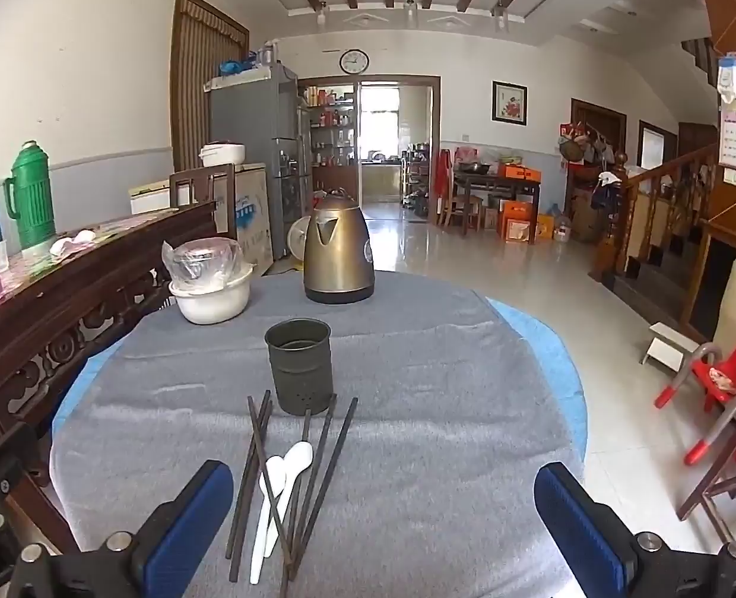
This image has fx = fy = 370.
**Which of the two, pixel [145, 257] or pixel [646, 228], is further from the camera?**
pixel [646, 228]

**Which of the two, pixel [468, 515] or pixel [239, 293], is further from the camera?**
pixel [239, 293]

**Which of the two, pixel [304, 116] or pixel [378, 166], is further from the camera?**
pixel [378, 166]

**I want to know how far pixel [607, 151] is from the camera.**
4.01 m

